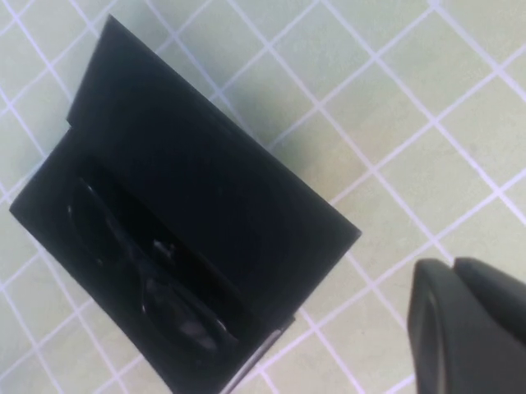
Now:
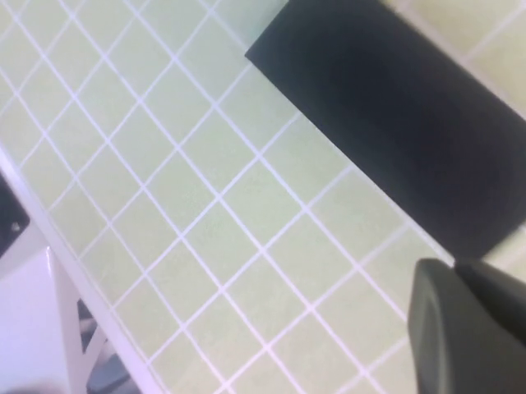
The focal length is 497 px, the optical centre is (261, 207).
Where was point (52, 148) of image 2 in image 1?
out of view
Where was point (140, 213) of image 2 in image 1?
out of view
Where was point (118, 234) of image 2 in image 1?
out of view
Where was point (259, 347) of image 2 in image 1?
out of view
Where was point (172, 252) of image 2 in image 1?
out of view
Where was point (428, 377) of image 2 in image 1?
on the gripper
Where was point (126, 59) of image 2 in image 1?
out of view
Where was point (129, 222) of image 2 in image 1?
out of view
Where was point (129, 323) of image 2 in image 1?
out of view
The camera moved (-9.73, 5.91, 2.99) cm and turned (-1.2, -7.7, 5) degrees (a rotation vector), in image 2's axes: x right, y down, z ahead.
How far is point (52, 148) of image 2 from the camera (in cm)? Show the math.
In image 1: out of view, so can't triangulate
Estimated depth ≈ 40.0 cm
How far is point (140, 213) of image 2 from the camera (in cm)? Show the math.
In image 1: out of view, so can't triangulate
Estimated depth ≈ 36.4 cm
